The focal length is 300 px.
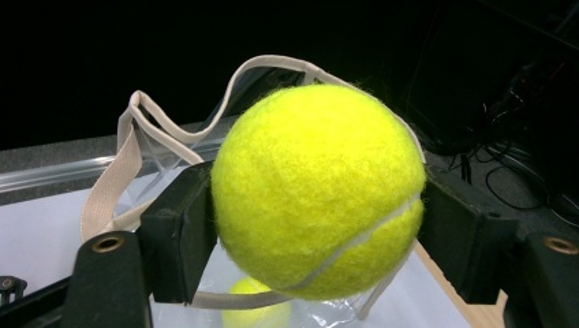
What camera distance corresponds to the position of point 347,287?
0.079 meters

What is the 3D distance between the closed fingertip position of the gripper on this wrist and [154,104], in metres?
0.182

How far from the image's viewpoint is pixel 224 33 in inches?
46.04

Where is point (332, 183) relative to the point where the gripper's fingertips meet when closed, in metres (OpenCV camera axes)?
(0.001, -0.002, -0.042)

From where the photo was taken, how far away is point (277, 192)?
0.237 feet

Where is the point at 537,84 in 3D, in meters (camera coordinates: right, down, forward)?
(1.232, -0.395, 1.462)

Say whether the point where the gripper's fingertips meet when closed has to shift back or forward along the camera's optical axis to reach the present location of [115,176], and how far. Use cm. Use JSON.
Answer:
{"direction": "forward", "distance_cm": 14.0}

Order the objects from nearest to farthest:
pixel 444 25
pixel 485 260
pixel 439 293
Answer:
pixel 485 260 → pixel 439 293 → pixel 444 25

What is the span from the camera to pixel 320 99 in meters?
0.080

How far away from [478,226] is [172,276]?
0.072 m

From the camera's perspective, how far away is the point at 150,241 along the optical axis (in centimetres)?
6.8

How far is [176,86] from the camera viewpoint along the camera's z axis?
4.197 feet

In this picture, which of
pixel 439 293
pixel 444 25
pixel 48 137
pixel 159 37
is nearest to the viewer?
pixel 439 293

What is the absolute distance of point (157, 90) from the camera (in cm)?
127.0

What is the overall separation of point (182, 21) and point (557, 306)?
4.135 feet

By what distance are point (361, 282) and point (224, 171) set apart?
0.155 ft

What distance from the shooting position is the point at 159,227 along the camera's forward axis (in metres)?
0.067

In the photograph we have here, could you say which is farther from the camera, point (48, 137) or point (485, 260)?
point (48, 137)

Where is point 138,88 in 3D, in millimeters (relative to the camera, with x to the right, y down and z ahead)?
(-631, -317, 1240)

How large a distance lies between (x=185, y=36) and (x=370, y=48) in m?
0.848

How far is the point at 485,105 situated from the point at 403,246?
5.452 feet

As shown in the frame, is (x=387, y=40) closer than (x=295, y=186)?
No

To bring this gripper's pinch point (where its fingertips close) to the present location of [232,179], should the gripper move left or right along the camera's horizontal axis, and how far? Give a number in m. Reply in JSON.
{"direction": "left", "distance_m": 0.024}

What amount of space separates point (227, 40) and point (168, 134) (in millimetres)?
1079

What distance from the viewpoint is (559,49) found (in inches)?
43.91

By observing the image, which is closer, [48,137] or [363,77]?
[48,137]

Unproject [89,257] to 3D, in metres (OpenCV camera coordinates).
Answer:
(-0.041, 0.019, 0.060)
